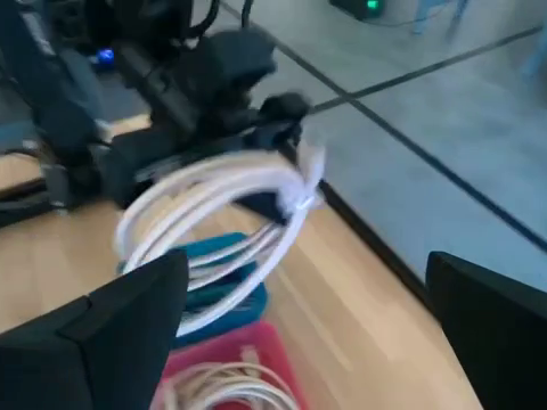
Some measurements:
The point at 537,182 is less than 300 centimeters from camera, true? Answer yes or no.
Yes
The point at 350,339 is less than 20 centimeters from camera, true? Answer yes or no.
No
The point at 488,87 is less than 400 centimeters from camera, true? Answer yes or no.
Yes
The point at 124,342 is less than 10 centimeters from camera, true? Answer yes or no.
Yes
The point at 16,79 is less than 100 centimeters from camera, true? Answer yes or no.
Yes
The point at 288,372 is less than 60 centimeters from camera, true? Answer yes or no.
Yes
